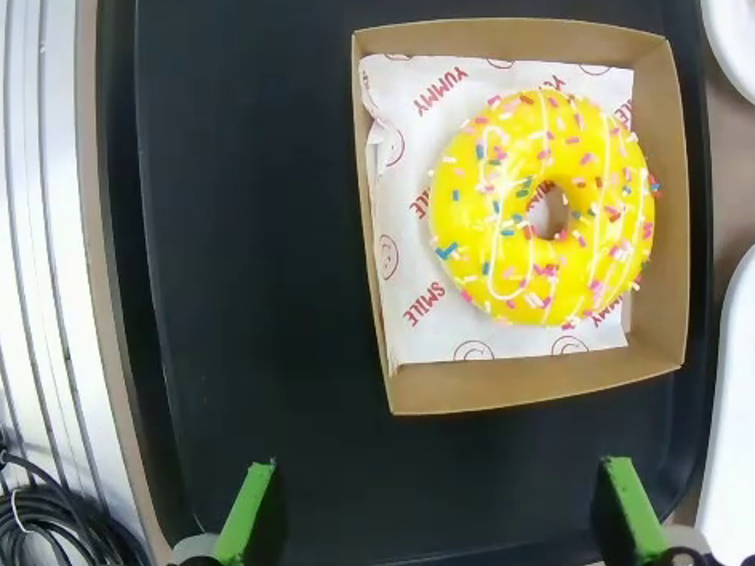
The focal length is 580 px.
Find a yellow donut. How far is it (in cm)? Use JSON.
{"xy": [533, 138], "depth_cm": 20.3}
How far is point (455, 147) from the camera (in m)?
0.211
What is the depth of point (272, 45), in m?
0.220
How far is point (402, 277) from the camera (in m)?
0.239
